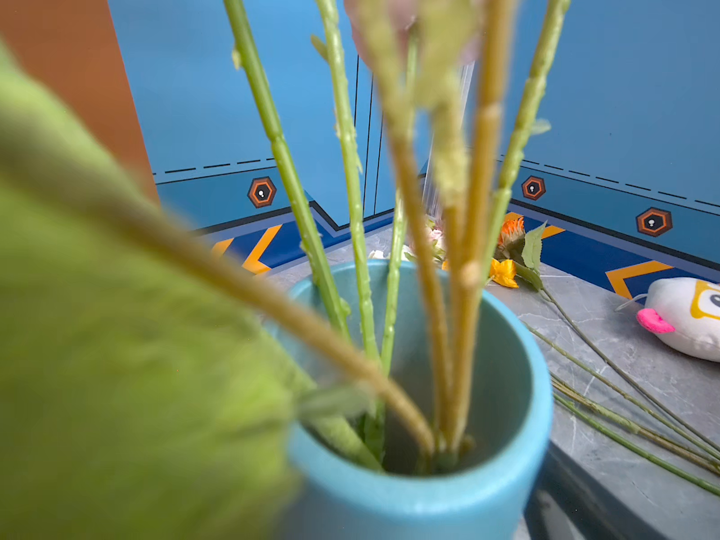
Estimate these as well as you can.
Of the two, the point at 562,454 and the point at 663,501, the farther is the point at 663,501.
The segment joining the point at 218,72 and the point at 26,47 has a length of 16.0 centimeters.
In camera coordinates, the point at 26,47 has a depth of 25.5 centimeters.
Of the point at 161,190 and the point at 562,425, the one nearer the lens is the point at 562,425.
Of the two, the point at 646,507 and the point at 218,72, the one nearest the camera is the point at 646,507.
